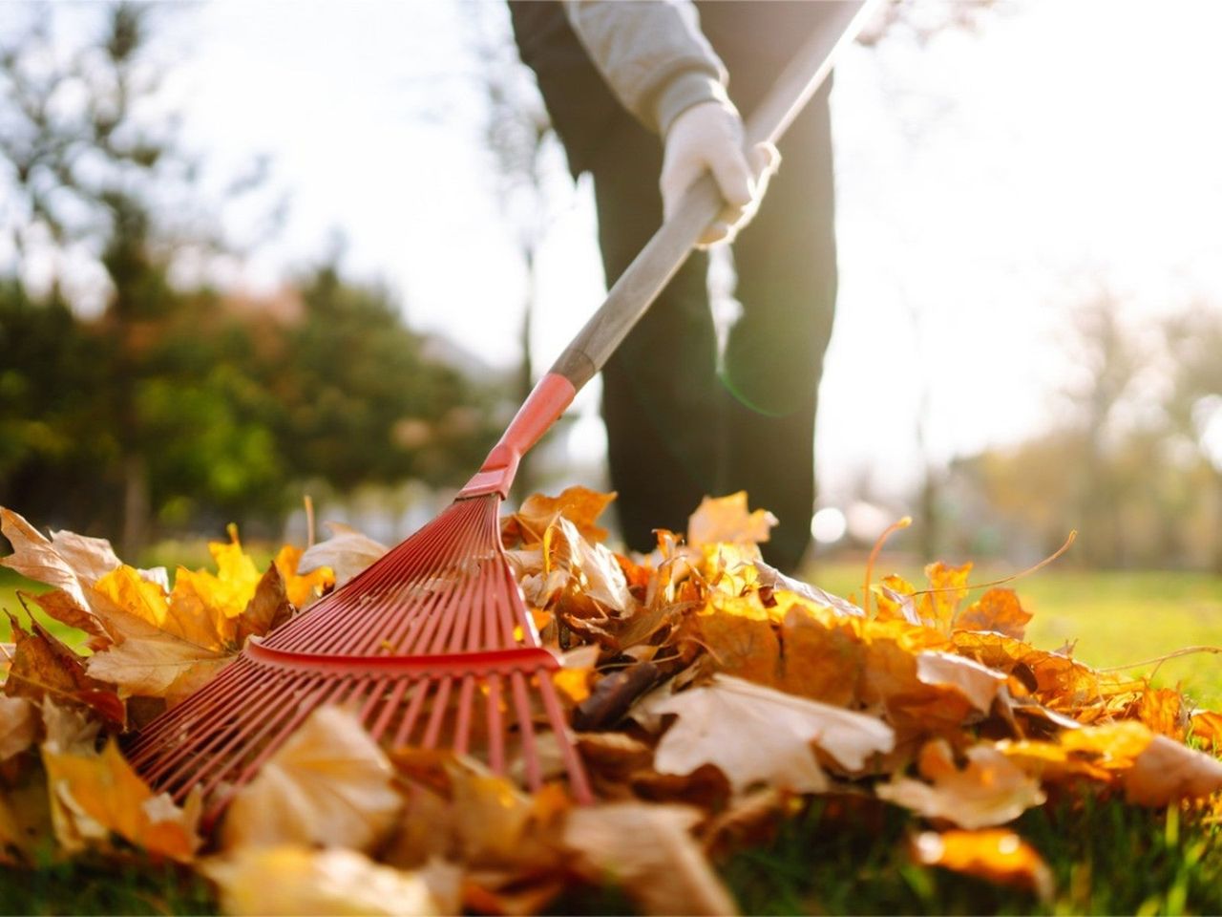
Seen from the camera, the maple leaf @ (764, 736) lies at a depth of 0.98 metres.
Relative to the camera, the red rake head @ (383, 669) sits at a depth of 1.04 metres.
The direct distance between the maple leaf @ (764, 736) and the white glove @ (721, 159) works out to 0.72 metres.
